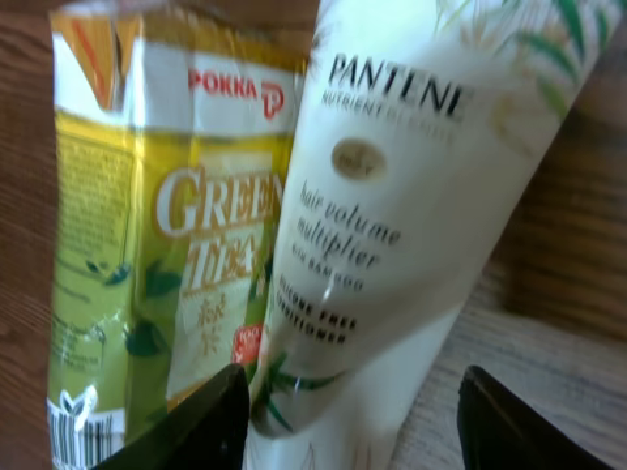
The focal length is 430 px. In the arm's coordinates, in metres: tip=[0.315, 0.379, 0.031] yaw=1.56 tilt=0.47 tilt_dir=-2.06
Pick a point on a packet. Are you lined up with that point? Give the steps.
Packet: pixel (179, 86)
Where the gripper would land: (351, 388)
Gap right in the picture: about -0.038 m
Gap up in the picture: about 0.065 m
Picture right, in the arm's axes = (cos(yaw), sin(yaw)) = (cos(1.56), sin(1.56)) = (0.011, 1.000)
Picture up, in the arm's axes = (-sin(yaw), cos(yaw)) = (-1.000, 0.011)
Move = gap right * picture right + gap up * picture up = -0.038 * (0.011, 1.000) + 0.065 * (-1.000, 0.011) = (-0.065, -0.037) m
Goal = tip + move = (0.315, 0.379) + (-0.065, -0.037) = (0.250, 0.342) m
Length of the move = sqrt((-0.065)^2 + (-0.037)^2) = 0.075 m
Lined up (within 0.02 m)? 0.075 >= 0.02, so no
